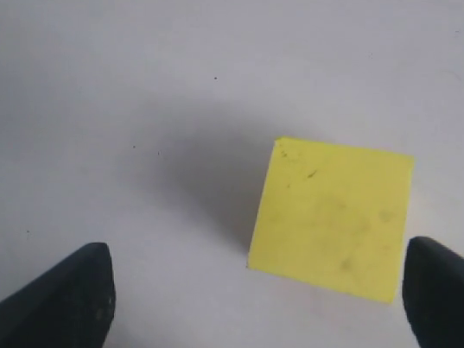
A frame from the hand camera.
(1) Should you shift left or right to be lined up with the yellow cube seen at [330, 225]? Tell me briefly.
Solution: Easy: right.
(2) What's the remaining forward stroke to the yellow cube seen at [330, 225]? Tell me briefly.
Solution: 6 centimeters.
